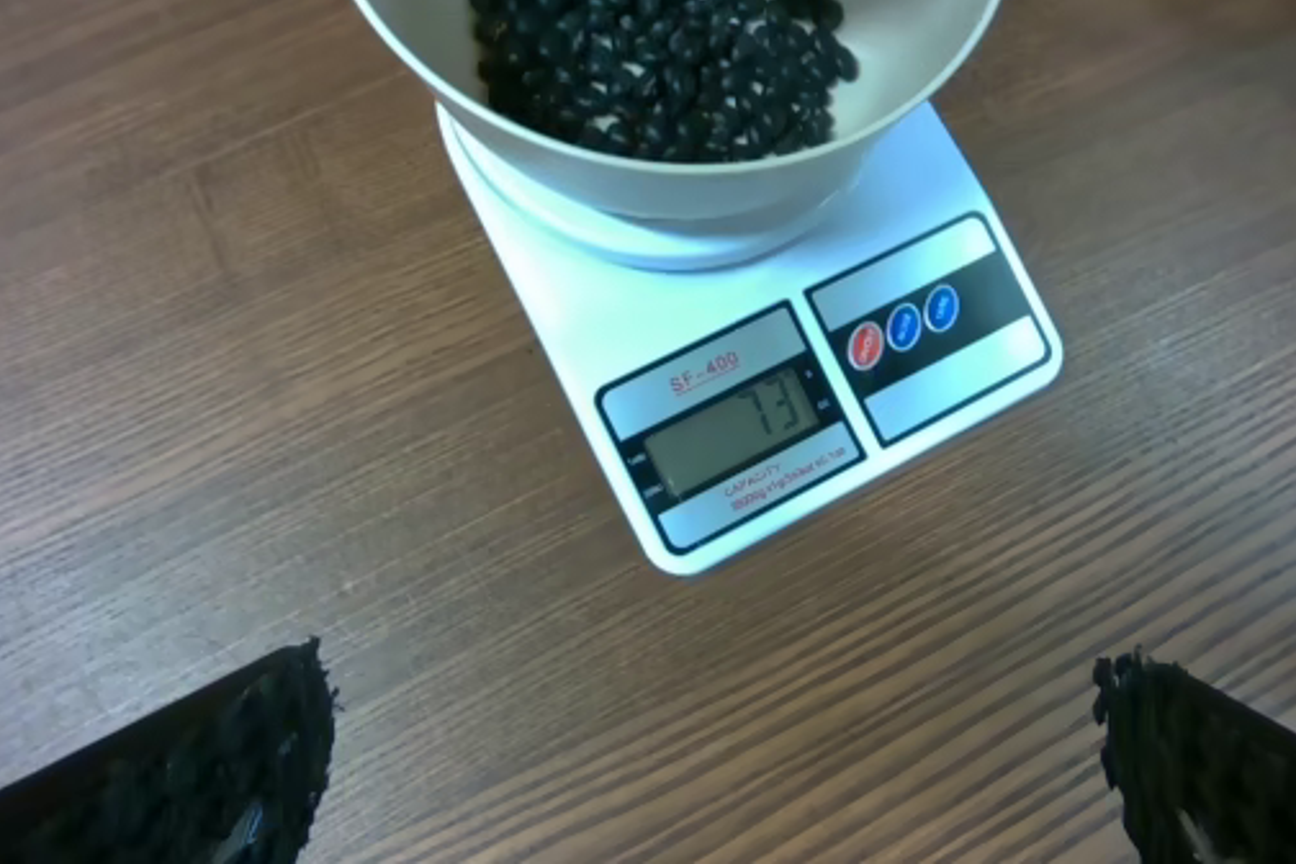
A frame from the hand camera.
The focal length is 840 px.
Query: Hey, can you tell me if the display at (731,430) is narrower than 4 cm? Answer yes or no.
Result: Yes
Query: the move from the display at (731,430) to the scale at (783,371) in camera left/right, up/down, forward/back? Roughly is fine.
Result: Right by 2 cm, then up by 2 cm, then forward by 0 cm
